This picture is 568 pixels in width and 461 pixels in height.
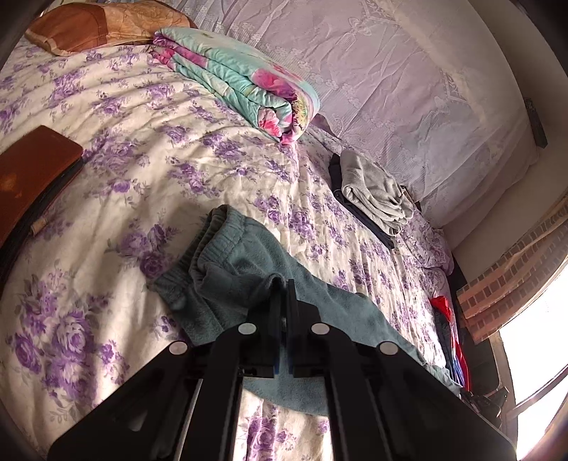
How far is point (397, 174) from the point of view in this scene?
781mm

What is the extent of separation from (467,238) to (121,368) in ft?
4.620

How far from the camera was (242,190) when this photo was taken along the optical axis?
0.821 feet

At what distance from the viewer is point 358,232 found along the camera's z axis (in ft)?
1.533

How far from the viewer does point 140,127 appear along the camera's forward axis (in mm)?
192

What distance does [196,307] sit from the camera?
12.3 cm

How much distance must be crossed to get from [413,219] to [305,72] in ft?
2.422

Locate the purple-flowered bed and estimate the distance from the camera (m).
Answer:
(124, 177), 0.144 m

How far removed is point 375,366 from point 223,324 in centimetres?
9.5

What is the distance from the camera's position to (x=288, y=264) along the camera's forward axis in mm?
208

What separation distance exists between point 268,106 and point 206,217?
323 millimetres

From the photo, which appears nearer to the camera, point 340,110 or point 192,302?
point 192,302

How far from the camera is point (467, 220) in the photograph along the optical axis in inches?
33.58

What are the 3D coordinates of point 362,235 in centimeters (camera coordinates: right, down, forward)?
(18.3, 0.7, 47.2)

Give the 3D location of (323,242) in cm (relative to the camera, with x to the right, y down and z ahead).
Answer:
(6.4, 1.5, 33.4)

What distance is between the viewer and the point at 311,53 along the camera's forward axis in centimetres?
58.2

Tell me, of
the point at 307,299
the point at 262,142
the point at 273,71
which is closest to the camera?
the point at 307,299

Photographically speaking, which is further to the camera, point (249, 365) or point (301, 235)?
point (301, 235)
